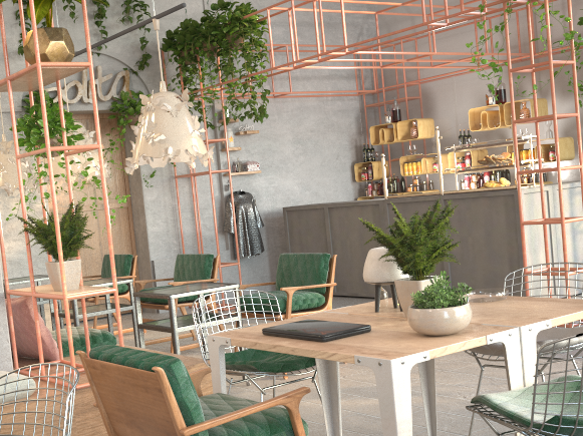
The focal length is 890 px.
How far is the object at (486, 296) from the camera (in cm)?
426.4
